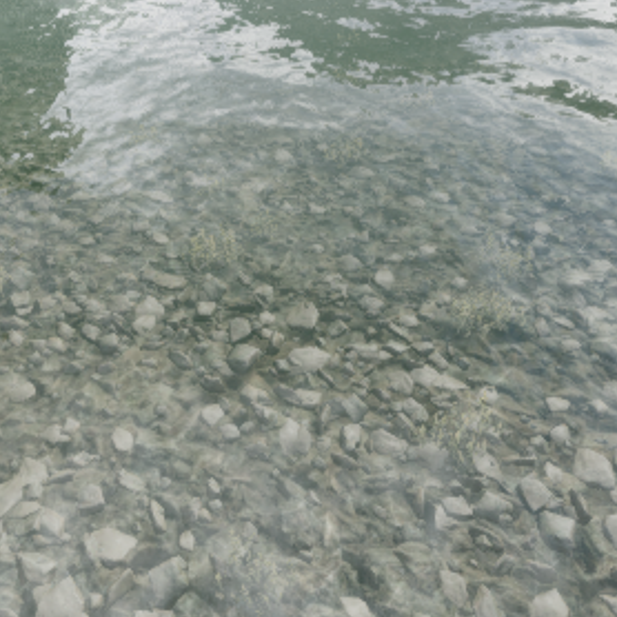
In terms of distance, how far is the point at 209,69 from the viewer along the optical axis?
27.1 ft

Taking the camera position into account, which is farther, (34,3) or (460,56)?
(34,3)

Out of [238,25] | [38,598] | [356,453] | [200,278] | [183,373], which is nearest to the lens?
[38,598]

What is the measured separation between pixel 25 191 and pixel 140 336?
7.31 feet

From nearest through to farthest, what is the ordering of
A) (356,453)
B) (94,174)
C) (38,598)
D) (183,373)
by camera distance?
(38,598), (356,453), (183,373), (94,174)

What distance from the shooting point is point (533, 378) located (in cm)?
476

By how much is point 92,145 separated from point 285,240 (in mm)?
2469

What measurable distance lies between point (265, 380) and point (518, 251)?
2167 mm

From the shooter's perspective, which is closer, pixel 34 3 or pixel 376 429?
pixel 376 429

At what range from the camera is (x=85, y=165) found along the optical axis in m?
6.47

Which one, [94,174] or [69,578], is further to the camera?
[94,174]

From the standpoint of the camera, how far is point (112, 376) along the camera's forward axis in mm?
4570

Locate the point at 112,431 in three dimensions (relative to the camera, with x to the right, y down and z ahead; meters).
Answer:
(-1.16, 0.69, 4.23)

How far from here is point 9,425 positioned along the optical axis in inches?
167

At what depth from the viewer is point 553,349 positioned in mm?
4951

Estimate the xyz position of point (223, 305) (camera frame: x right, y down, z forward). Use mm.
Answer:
(-626, -46, 5121)

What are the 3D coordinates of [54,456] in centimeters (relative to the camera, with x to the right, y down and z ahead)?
(-146, 81, 411)

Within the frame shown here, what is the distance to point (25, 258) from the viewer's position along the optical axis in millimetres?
5404

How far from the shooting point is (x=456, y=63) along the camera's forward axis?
8.35 m

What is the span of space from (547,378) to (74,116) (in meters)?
5.28

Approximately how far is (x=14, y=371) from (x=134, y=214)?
6.00ft

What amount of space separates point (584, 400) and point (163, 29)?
288 inches

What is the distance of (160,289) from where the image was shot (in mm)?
5211
